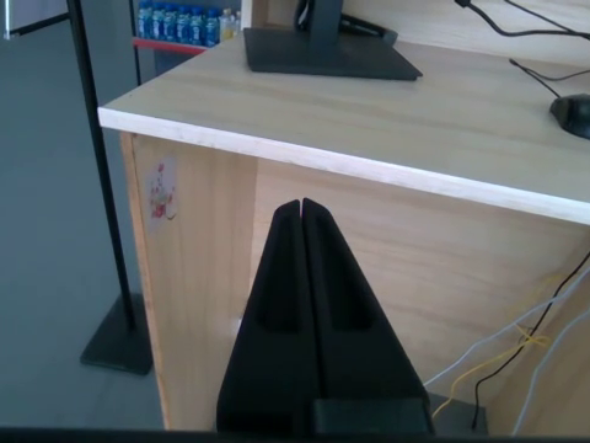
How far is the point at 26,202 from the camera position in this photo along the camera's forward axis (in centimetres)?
159.0

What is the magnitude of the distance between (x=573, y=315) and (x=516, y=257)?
0.168 meters

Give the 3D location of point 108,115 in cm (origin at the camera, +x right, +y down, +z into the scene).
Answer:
(-15.6, -8.9, 32.0)

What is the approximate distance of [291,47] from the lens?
1.711 feet

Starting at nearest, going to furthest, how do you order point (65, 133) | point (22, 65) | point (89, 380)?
point (89, 380), point (65, 133), point (22, 65)

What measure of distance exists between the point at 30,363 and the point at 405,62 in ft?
4.143

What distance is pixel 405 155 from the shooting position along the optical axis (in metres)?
0.318

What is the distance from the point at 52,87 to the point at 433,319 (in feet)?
8.327

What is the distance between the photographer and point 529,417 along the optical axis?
38.86 inches

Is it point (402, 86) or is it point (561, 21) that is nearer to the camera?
point (402, 86)

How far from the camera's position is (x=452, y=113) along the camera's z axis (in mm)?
418

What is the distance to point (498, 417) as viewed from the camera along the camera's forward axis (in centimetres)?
111.5

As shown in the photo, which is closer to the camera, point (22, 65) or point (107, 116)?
point (107, 116)

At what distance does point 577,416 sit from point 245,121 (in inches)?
36.87

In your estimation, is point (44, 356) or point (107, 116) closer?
point (107, 116)

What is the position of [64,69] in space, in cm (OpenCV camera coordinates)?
(-153.9, -101.1, 252.7)

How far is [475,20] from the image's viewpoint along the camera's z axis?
0.679m

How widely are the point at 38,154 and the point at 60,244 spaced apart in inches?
28.18

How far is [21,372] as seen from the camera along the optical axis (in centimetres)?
108.3

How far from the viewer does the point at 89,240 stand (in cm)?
146.8

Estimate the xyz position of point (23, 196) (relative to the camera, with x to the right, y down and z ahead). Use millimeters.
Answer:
(-1176, -109, 1623)

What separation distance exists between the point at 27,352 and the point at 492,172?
4.377 feet

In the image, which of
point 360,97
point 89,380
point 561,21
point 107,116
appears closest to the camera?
point 107,116
